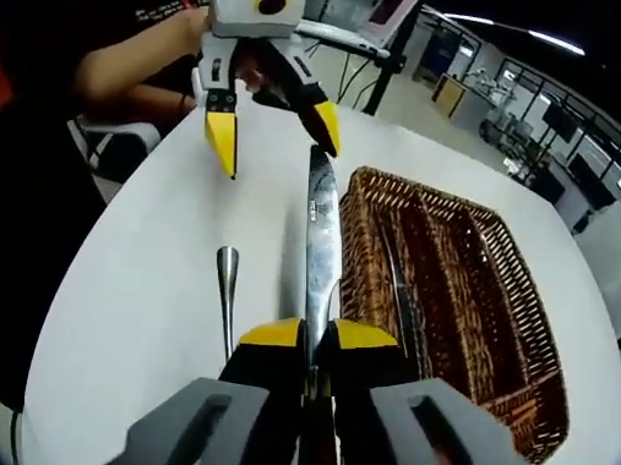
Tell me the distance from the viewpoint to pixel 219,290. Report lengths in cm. I'd say 19.4 cm.
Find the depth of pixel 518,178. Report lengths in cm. Estimated at 267.6 cm.
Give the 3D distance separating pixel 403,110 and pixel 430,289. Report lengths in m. I'd say 3.384 m.
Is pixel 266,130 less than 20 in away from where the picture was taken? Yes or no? Yes
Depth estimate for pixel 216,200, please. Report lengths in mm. That's 253 mm.
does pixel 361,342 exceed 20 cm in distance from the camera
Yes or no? No
